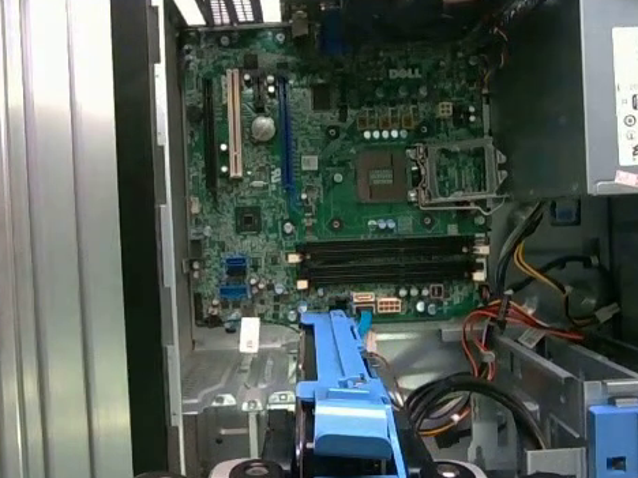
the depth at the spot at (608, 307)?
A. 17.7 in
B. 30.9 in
A
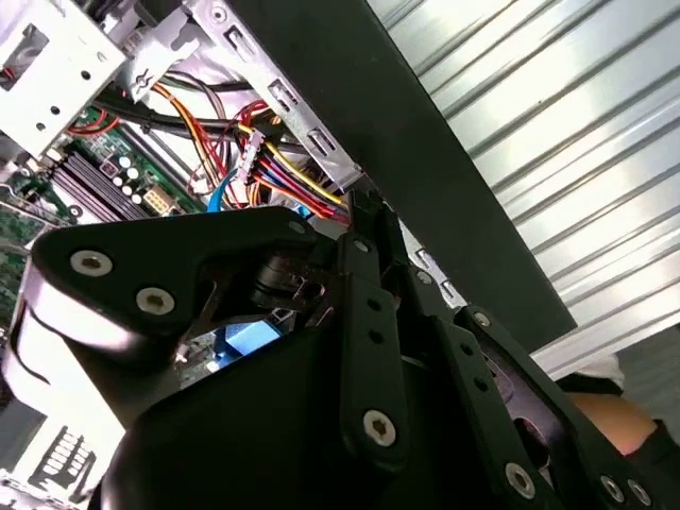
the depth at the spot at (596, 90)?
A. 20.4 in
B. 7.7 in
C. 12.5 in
C
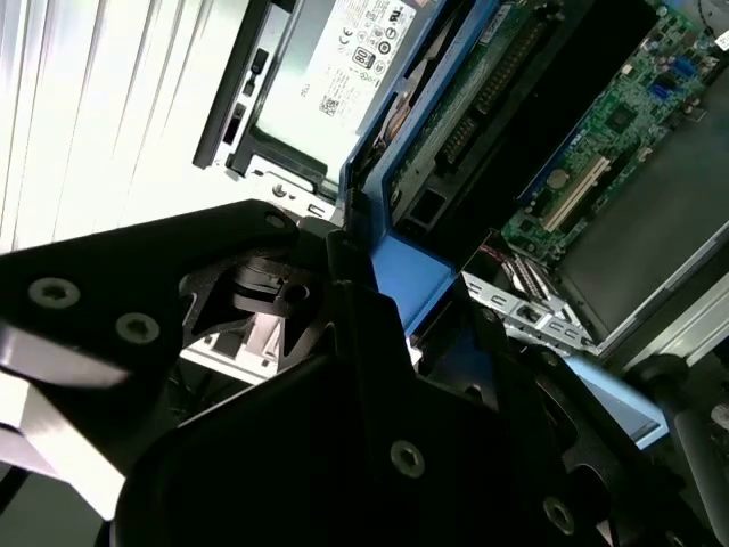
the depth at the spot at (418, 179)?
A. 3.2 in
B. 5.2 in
B
